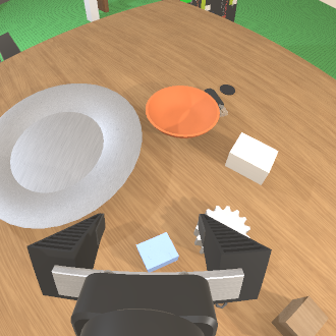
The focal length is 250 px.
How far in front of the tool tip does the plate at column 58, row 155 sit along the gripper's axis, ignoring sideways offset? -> I'd say 12.0 cm.
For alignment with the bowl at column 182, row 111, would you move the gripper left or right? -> From what I can see, right.
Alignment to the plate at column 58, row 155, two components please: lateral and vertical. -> Correction is 11.7 cm left and 1.6 cm up.
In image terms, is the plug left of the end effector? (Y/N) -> N
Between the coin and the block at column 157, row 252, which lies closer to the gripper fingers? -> That would be the block.
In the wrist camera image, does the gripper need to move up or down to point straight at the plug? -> Go up.
